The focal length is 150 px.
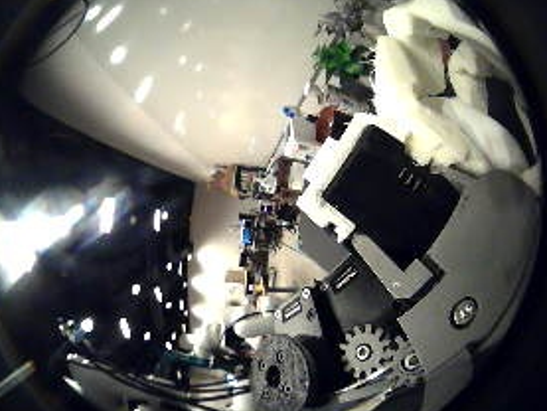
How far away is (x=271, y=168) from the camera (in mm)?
1682

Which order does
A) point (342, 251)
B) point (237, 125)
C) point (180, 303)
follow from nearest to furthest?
point (342, 251) < point (237, 125) < point (180, 303)

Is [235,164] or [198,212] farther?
[198,212]

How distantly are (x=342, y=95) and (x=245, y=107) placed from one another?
33.56 inches

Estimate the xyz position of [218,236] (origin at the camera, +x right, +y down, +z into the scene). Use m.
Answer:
(-2.097, 1.190, 5.444)

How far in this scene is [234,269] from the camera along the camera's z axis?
207.99 inches

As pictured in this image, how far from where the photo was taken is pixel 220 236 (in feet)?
17.869

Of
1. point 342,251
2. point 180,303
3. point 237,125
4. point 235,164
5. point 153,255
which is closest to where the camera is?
point 342,251

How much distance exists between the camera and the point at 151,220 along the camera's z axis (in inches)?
130.23

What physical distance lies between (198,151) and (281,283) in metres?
3.606

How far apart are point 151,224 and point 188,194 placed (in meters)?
2.194

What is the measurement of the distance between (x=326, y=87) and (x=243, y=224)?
511.2 cm

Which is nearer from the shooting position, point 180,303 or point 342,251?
point 342,251

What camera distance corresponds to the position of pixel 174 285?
14.118 feet

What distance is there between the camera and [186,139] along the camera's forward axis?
157.8 cm

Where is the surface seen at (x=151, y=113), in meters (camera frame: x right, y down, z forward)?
(-1.165, -0.855, 0.979)

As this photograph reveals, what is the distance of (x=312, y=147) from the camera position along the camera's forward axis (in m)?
0.767

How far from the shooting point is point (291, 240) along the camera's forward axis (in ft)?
11.583

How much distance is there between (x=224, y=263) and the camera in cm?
529.6

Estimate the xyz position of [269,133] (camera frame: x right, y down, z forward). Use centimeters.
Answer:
(-3.6, -71.3, 137.4)

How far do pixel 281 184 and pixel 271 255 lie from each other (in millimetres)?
3990

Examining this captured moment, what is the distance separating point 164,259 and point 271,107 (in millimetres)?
5125
